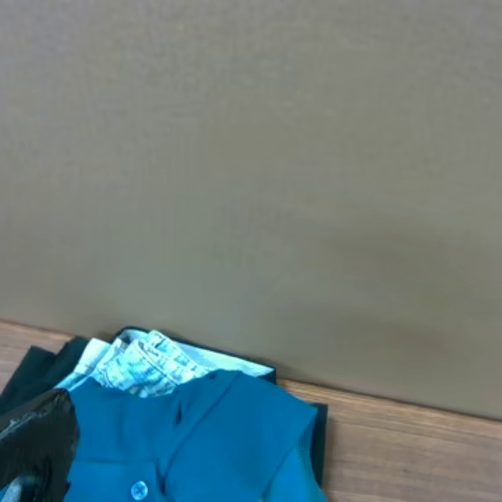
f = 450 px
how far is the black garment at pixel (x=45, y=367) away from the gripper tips 43.3 cm
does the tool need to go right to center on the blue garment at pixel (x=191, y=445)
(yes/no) no
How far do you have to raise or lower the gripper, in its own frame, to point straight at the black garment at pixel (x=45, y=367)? down 22.4 cm
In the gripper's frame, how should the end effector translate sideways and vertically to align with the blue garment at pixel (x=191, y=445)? left 7.6 cm / down 19.4 cm
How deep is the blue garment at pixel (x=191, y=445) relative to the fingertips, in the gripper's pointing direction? 15.7 cm
